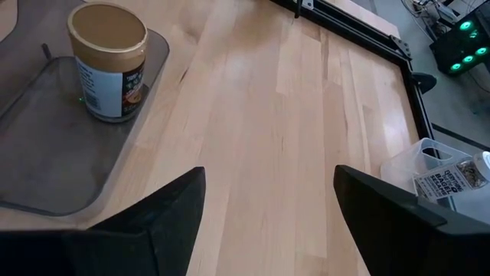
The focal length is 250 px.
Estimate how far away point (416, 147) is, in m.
0.372
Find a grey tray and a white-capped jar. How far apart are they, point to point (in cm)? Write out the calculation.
Grey tray: at (62, 146), depth ≈ 25.3 cm
White-capped jar: at (463, 176), depth ≈ 36.9 cm
Gap across the image ≈ 51.8 cm
Depth gap = 36.9 - 25.3 = 11.6 cm
Distance = √(gap across the image² + depth gap²) = √(51.8² + 11.6²) = 53.1 cm
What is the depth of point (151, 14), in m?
0.384
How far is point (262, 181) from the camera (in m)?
0.326
